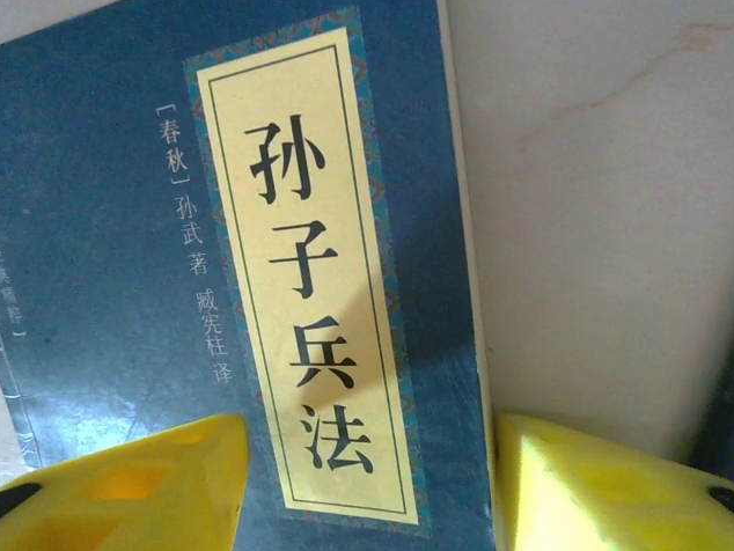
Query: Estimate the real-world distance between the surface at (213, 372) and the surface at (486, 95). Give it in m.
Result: 0.080 m
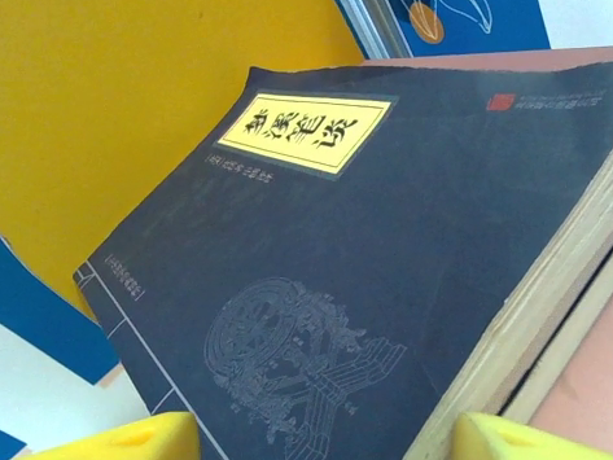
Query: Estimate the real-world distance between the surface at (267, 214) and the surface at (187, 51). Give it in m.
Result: 0.104 m
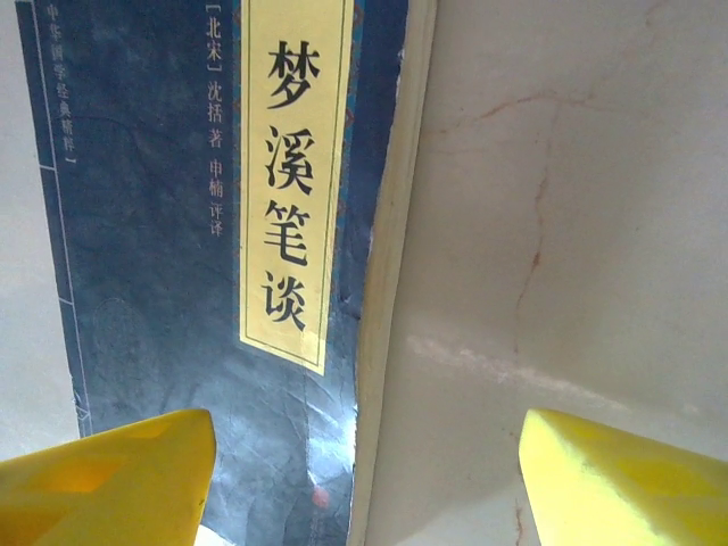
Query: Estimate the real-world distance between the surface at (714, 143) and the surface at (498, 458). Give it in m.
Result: 0.089 m
